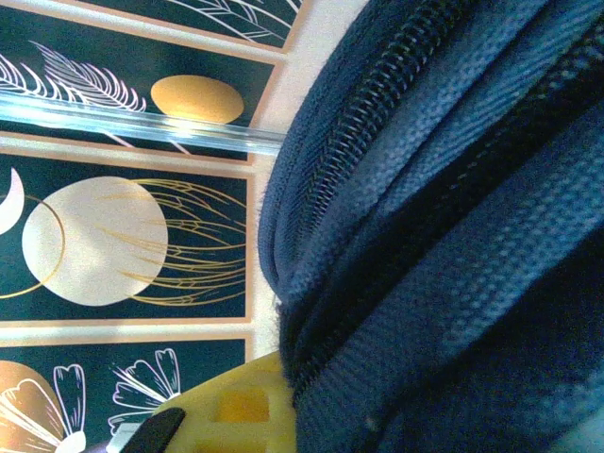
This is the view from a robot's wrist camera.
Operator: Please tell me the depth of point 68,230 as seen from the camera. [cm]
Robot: Around 69.8 centimetres.
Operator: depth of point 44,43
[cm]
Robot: I'd estimate 58.0 centimetres.
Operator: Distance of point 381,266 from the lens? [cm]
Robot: Maybe 7.3 centimetres.
